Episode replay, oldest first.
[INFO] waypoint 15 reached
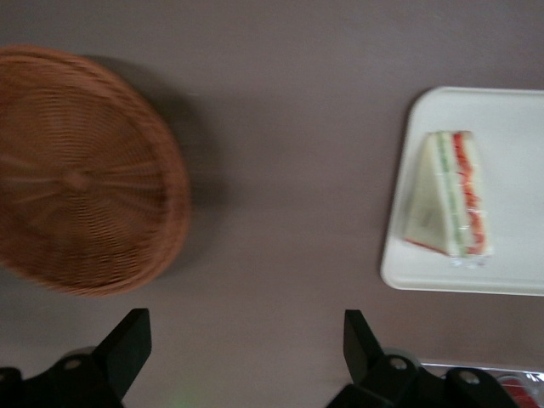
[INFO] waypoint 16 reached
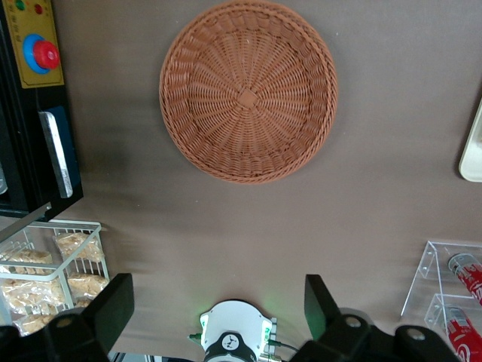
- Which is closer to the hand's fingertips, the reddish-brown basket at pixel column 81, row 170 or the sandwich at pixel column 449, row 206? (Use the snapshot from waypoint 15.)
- Pretty sure it's the sandwich.
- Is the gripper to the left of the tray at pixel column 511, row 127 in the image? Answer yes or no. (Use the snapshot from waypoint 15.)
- Yes
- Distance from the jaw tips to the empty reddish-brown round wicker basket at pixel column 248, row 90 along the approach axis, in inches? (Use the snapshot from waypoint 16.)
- 15.0 in.
